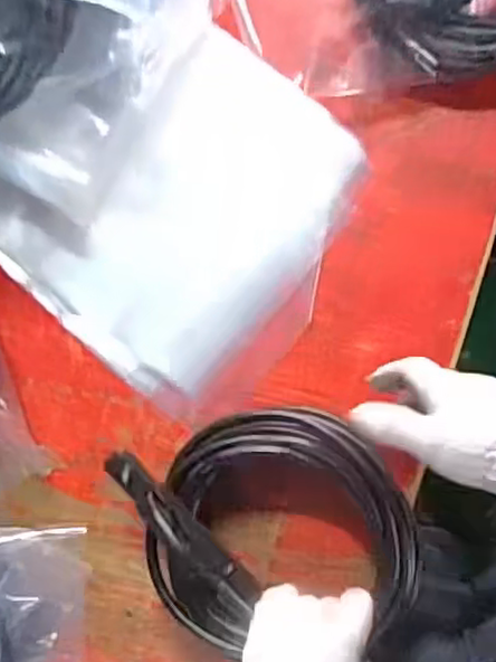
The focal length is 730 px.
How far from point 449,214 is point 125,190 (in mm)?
296

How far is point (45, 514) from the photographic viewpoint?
0.69m

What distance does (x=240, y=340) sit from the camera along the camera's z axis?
707 millimetres

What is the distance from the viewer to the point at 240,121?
69.9 cm

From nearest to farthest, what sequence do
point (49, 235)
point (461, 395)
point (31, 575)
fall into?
point (461, 395), point (31, 575), point (49, 235)

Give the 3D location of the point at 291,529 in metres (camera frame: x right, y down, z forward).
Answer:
(0.041, 0.193, 0.680)

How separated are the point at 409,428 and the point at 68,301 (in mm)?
367

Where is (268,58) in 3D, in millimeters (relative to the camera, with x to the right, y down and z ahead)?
(20, -227, 693)

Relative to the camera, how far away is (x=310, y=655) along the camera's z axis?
0.55m

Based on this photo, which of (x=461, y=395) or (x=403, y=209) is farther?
(x=403, y=209)

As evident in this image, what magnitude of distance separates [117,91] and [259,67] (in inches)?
4.86

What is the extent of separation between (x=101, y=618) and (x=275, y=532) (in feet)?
0.64

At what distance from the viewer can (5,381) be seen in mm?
720

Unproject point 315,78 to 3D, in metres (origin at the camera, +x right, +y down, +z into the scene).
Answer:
(0.061, -0.211, 0.692)

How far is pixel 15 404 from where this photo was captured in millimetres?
720

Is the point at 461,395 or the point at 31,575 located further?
the point at 31,575

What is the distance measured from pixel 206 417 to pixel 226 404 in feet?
0.08

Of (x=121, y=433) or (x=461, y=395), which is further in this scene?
(x=121, y=433)

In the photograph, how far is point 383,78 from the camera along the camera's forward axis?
2.248 ft

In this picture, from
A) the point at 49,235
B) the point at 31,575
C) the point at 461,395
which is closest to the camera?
the point at 461,395

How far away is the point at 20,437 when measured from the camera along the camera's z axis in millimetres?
712

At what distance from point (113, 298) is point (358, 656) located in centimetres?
40.0

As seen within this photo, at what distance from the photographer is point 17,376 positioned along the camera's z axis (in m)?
0.72
